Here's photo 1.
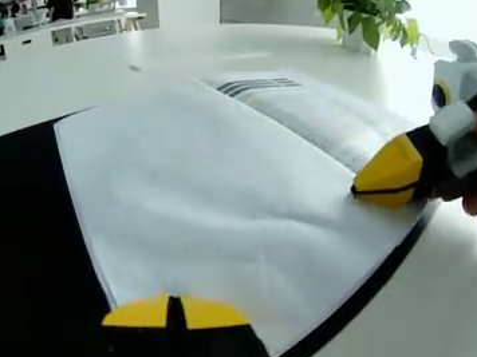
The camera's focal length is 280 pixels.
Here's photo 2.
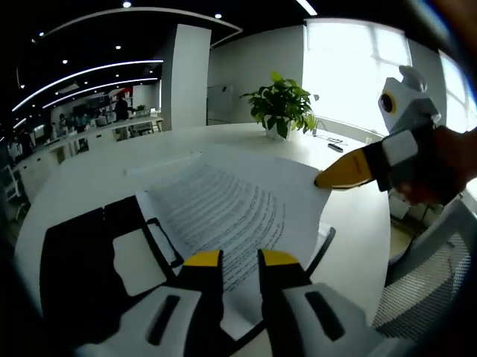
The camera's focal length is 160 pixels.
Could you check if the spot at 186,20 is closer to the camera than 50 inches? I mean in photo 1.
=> Nope.
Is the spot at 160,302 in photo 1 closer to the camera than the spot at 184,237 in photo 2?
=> Yep.
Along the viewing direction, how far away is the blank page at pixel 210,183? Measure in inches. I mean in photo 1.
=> Approximately 7.5 inches.
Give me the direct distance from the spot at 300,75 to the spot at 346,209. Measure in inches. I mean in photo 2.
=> Approximately 101.7 inches.
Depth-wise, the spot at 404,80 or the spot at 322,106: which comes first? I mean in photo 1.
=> The spot at 322,106.
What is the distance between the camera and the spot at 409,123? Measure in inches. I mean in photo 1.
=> Approximately 11.7 inches.
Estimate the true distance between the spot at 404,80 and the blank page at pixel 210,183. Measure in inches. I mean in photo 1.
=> Approximately 23.7 inches.
